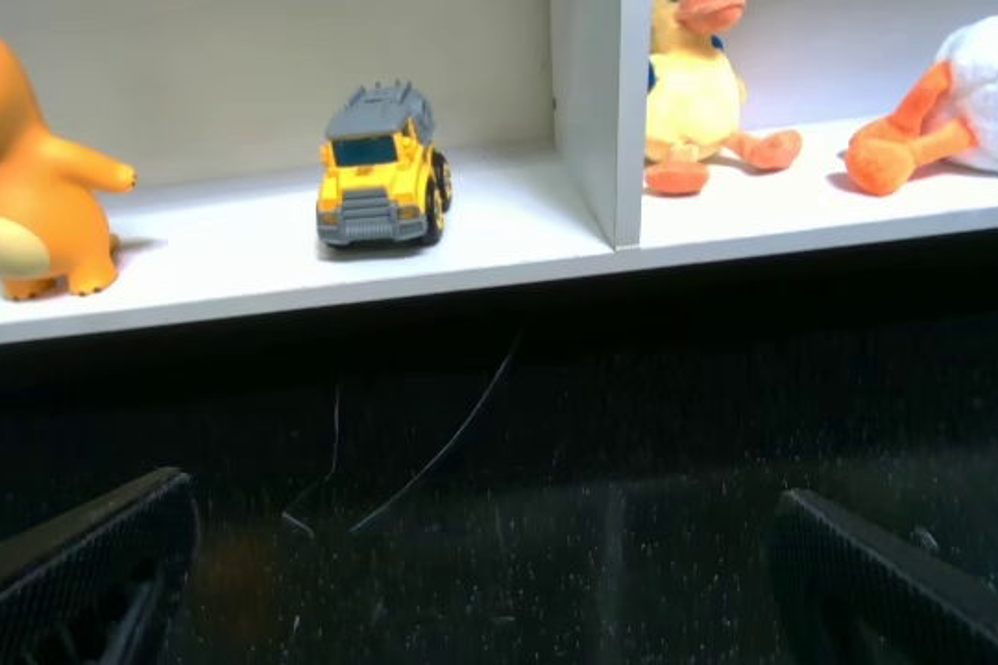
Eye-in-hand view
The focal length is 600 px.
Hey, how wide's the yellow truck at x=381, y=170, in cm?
That'd be about 7.2 centimeters.
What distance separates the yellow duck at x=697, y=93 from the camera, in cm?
It's roughly 33.1 centimeters from the lens.
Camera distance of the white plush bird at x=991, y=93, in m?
Maybe 0.284 meters.
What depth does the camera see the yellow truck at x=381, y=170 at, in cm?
It's about 31.2 centimeters away.
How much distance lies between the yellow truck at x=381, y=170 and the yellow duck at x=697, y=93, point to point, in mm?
Straight line: 181 millimeters.
